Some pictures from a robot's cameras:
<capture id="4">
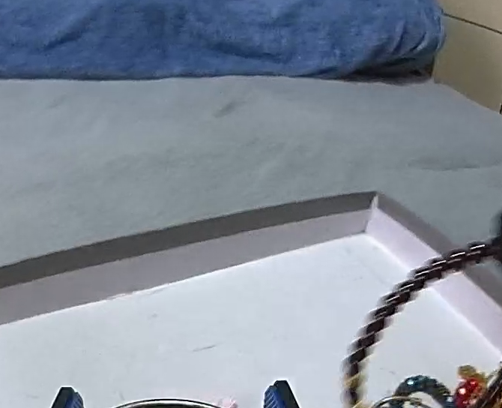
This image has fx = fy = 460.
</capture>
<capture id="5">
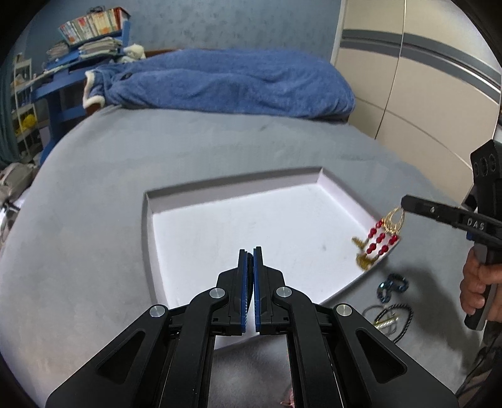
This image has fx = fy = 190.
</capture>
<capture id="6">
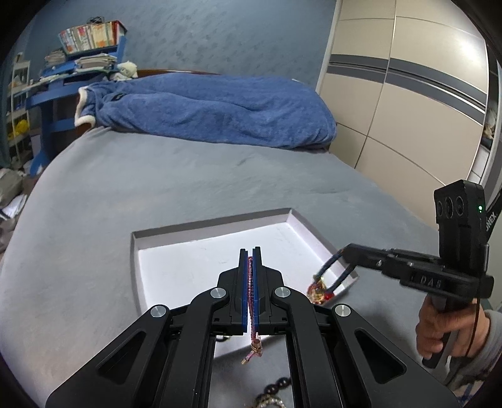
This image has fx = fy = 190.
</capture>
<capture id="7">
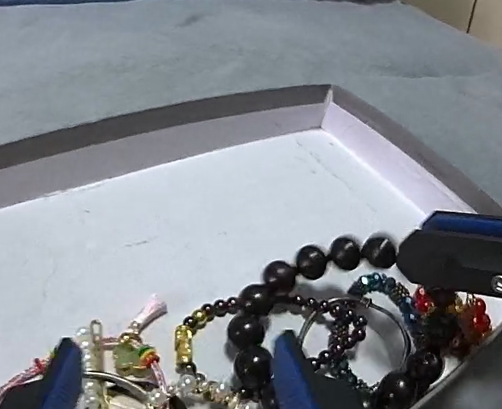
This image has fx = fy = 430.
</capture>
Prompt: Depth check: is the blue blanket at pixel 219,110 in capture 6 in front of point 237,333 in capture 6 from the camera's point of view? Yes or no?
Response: no

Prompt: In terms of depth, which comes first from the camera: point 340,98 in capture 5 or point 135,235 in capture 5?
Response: point 135,235 in capture 5

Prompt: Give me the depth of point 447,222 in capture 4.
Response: approx. 402 mm

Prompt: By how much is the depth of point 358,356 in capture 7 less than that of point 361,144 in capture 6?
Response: 1212 mm

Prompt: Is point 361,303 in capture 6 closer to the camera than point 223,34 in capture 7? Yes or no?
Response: yes

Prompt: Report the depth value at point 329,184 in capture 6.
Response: approx. 653 mm

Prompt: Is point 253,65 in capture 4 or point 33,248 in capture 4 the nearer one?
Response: point 33,248 in capture 4

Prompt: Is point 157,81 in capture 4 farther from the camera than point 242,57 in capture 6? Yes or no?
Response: no

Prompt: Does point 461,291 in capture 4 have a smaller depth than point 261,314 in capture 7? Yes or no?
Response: no

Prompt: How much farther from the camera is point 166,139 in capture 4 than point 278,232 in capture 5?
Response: 245 mm

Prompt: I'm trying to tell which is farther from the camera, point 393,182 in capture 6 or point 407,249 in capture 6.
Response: point 393,182 in capture 6

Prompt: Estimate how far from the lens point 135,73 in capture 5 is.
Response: approx. 621 mm

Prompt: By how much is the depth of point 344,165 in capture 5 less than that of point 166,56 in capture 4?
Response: 383 mm

